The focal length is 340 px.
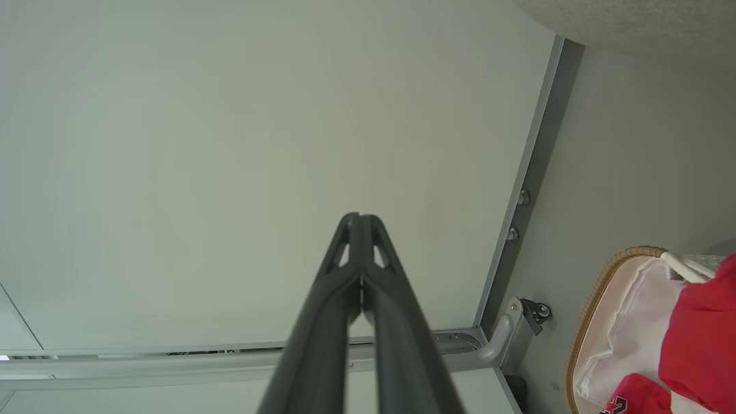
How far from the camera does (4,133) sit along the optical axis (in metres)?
0.541

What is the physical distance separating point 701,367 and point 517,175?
474 mm

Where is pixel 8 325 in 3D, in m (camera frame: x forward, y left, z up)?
(0.748, 0.886, -0.296)

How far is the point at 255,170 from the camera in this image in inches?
25.49

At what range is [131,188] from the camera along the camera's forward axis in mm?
628

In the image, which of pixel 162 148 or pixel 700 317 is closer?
pixel 700 317

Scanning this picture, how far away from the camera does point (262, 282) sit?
0.790 metres

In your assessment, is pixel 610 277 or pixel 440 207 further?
pixel 440 207

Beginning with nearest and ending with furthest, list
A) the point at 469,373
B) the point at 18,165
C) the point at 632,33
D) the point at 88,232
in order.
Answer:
the point at 632,33 < the point at 18,165 < the point at 88,232 < the point at 469,373

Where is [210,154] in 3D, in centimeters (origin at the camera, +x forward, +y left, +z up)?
(61.9, 30.1, 10.0)

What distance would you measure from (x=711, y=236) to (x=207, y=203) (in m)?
0.804

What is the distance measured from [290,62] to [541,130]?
566 millimetres

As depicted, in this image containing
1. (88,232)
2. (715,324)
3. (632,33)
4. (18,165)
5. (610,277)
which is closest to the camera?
(632,33)

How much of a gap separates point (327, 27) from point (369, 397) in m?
0.756

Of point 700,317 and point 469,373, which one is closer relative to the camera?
point 700,317

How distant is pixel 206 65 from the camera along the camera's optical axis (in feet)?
1.780

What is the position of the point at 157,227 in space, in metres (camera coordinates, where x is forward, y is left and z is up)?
(0.678, 0.442, -0.043)

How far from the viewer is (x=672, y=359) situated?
1.151 feet

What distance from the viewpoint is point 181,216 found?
674 mm

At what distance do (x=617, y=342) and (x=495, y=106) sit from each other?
427 millimetres

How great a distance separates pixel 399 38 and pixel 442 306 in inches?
26.22

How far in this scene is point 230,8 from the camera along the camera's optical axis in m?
0.507

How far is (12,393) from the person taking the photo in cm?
70.4
